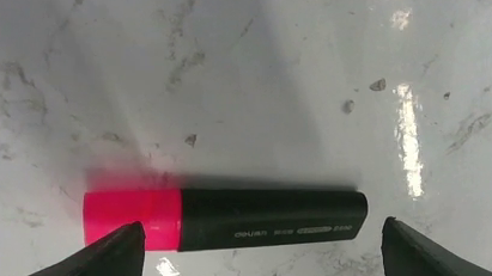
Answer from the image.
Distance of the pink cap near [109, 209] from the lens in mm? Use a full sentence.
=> From where the picture was taken, the pink cap near [109, 209] is about 157 mm away.
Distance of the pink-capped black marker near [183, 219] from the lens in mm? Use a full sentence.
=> From where the picture was taken, the pink-capped black marker near [183, 219] is about 162 mm away.
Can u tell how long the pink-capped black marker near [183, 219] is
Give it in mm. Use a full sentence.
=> Along its longest axis, the pink-capped black marker near [183, 219] measures 104 mm.
